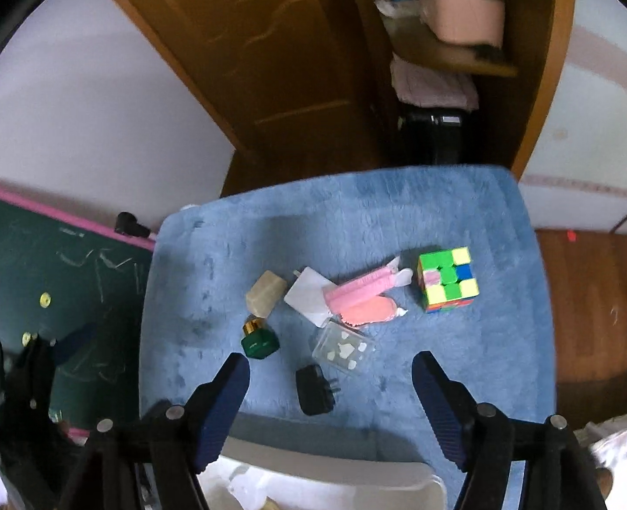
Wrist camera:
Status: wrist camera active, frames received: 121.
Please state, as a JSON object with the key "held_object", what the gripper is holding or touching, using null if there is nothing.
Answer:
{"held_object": null}
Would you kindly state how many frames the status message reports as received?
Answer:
The status message reports that 121 frames have been received.
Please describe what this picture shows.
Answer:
The picture shows a blue cloth-covered surface bearing a colourful puzzle cube, a black power adapter, a small green bottle and several other small items, with a white container, a green chalkboard and wooden furniture around it and dark gripper parts in the foreground.
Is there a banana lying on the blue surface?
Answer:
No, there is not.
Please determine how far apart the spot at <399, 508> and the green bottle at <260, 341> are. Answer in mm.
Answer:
276
